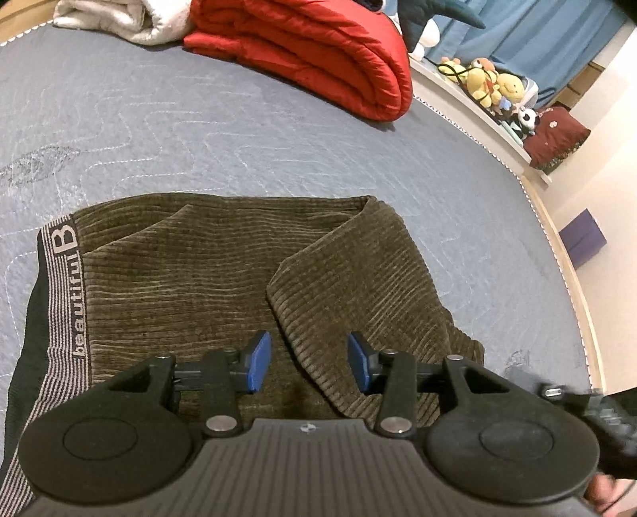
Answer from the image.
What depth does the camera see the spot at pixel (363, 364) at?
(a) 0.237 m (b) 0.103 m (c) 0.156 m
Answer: b
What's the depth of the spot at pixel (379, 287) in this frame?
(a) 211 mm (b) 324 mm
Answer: b
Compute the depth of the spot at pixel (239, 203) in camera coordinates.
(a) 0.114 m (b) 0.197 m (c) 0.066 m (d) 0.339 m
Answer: d
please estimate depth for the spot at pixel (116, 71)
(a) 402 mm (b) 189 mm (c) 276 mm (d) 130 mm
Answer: a
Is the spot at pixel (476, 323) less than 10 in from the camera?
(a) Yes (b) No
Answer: b
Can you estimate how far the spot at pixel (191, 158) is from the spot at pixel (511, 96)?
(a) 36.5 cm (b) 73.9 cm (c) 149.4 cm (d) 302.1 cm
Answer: c
